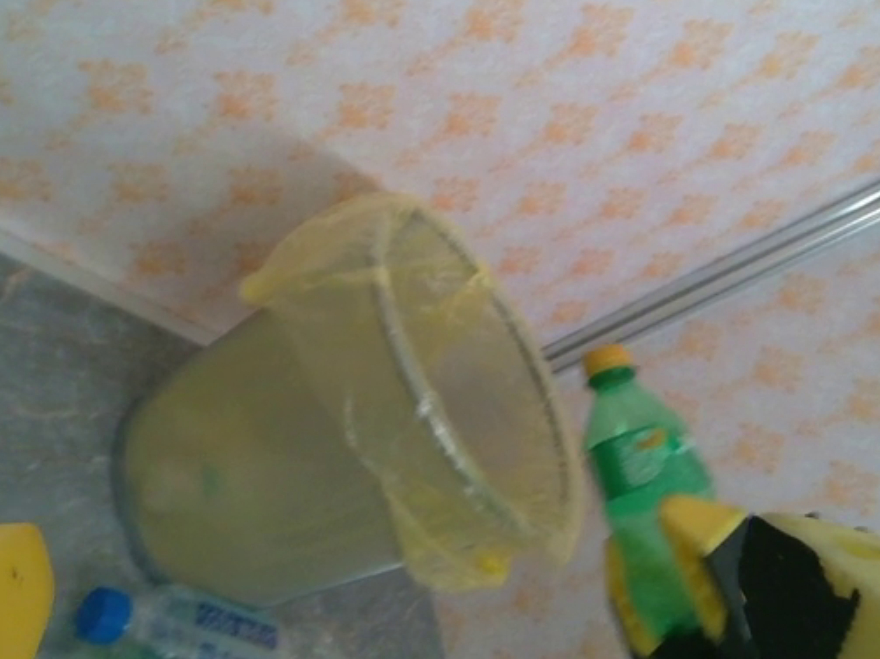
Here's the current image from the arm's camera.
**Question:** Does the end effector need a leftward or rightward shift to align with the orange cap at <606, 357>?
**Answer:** Right.

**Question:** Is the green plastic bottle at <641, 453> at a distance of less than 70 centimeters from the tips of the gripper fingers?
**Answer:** Yes.

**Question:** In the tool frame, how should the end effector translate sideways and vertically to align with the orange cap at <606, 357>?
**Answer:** Right by 124 millimeters, down by 141 millimeters.

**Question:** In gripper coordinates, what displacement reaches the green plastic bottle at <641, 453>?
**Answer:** Right by 130 millimeters, down by 164 millimeters, forward by 228 millimeters.

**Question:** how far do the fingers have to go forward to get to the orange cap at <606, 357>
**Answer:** 289 millimeters.

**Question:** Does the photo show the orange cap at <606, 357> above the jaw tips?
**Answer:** Yes.

